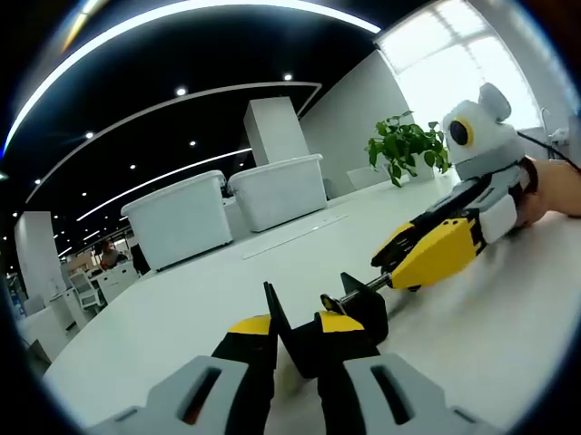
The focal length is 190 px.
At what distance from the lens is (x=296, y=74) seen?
260.6cm

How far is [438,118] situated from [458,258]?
8.678 ft

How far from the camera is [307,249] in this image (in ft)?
1.135

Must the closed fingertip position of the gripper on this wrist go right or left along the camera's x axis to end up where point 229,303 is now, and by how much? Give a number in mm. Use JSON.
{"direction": "left", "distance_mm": 84}

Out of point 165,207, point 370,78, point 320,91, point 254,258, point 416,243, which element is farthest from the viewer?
point 320,91

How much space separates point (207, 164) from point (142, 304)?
16.580 feet

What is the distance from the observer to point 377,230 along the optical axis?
31.8cm

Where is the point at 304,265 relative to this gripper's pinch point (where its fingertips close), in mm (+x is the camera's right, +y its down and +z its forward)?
(14, 15, 153)

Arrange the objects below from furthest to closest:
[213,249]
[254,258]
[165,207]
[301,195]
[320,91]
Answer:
[320,91] → [301,195] → [213,249] → [165,207] → [254,258]

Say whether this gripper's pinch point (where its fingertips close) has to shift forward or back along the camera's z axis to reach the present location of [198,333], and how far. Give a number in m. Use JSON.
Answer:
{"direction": "forward", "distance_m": 0.037}

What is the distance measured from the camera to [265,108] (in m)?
2.686

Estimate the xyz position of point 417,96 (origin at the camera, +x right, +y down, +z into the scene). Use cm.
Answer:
(158.1, -163.6, 173.6)

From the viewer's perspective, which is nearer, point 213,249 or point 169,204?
point 169,204

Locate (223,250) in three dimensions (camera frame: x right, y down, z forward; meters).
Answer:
(-0.238, 0.097, 0.589)

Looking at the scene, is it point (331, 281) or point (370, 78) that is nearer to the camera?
point (331, 281)

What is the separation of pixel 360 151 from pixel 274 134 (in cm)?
145.5

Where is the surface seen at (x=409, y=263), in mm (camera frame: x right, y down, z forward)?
(58, 22, 84)

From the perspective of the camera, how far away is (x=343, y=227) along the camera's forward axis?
0.421 metres

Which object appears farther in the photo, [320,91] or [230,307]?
[320,91]

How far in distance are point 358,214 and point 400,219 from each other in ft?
0.570

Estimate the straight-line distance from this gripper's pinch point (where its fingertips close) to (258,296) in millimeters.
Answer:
115

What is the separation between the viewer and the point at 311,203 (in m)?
0.800

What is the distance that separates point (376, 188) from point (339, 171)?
2802mm

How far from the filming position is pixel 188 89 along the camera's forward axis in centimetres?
201.2

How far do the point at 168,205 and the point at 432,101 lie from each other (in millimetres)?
2795

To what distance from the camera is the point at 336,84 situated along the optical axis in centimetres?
277.8

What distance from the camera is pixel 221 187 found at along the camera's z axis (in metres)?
0.716
